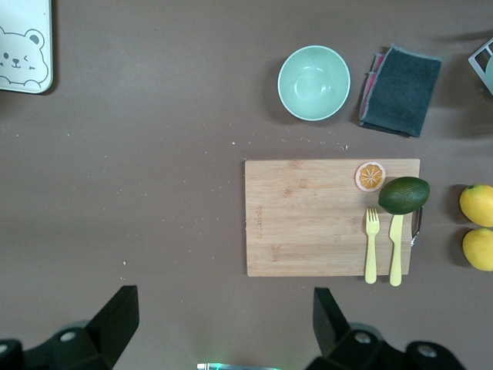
How far should I advance the hand so its fingertips are level with the wooden cutting board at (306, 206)?
a. 70.9 centimetres b. 213.8 centimetres c. 40.8 centimetres d. 123.1 centimetres
c
Which way is the wooden cutting board from the gripper, left or right?
a. left b. right
b
